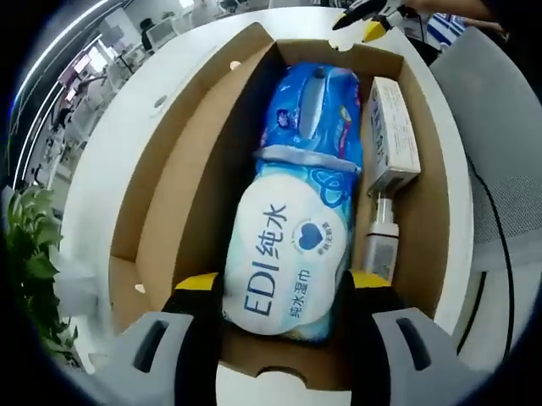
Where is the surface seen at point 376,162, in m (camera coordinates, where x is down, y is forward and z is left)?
(-0.031, 0.145, -0.090)

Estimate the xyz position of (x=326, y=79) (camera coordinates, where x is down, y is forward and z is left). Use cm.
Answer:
(-11.6, 14.5, -4.7)

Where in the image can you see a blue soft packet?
(313, 97)

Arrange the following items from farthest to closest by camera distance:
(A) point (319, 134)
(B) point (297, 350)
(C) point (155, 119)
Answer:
(C) point (155, 119), (A) point (319, 134), (B) point (297, 350)

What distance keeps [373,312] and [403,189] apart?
0.120 metres

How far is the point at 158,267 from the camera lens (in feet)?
0.342

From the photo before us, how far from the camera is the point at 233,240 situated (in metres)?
0.118

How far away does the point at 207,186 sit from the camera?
0.357 feet

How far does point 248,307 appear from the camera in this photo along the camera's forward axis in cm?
10.1

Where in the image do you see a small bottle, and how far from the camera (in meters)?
(381, 238), 0.128 meters

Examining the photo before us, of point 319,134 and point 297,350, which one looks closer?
point 297,350

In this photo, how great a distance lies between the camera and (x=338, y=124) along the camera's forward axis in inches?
5.38

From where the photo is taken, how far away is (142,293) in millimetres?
110

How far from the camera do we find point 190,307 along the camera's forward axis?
6.6 cm

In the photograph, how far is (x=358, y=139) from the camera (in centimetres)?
14.8

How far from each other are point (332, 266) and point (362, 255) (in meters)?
0.057

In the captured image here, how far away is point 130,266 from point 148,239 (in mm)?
61

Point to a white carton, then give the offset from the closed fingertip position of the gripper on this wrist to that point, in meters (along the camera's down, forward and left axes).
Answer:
[391, 131], offset (-0.104, -0.005, -0.095)

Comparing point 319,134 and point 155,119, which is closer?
point 319,134

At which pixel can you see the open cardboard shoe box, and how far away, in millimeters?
(174, 183), 144 millimeters

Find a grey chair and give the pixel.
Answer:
(500, 128)

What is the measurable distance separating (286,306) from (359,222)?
4.22 inches
